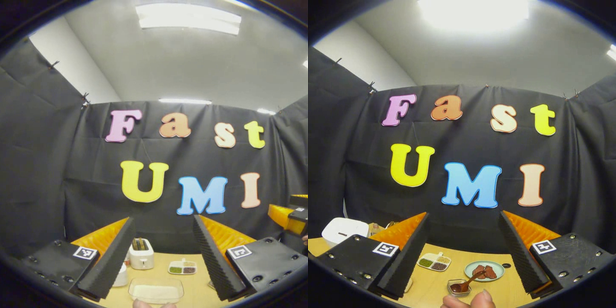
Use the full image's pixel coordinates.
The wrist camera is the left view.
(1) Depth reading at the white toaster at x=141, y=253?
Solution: 57.1 centimetres.
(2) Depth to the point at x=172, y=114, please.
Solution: 112.9 centimetres.
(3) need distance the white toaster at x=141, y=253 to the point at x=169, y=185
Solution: 57.1 centimetres.
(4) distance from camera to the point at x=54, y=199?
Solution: 86.2 centimetres.
